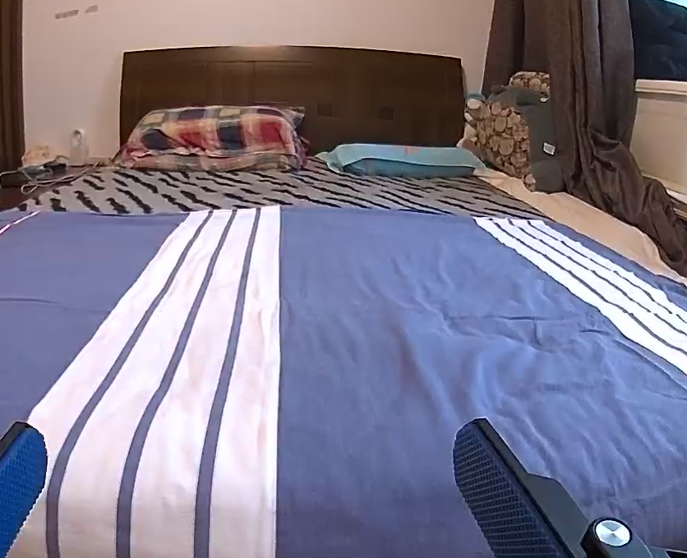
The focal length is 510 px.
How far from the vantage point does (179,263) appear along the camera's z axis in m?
0.736

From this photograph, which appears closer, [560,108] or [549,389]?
[549,389]

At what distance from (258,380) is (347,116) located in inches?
70.93

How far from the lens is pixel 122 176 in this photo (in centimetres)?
155.8

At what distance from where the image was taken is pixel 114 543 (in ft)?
0.887

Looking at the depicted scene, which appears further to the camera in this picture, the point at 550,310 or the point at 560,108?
the point at 560,108

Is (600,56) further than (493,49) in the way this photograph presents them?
No

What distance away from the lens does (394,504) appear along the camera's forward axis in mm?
306

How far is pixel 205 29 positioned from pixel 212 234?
4.867 ft

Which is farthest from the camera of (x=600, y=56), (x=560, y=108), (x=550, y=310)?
(x=560, y=108)

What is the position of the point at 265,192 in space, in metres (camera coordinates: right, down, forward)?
(-0.207, -0.232, 1.336)

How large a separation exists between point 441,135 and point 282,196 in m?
1.093

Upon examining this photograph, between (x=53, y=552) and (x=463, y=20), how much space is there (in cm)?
233.0

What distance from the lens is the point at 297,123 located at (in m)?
1.970

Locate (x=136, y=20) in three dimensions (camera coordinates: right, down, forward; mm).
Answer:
(-859, -1159, 1889)

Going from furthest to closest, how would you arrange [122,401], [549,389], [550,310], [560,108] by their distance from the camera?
[560,108]
[550,310]
[549,389]
[122,401]

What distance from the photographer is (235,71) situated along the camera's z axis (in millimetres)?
1963

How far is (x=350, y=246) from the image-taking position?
83.6cm

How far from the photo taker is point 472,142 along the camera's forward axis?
2.047 metres

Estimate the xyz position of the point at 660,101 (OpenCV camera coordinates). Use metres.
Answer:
(0.979, -0.519, 1.239)

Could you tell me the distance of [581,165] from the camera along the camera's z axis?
1.537 m

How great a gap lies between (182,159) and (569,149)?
1.334 metres

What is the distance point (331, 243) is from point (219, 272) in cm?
22.8
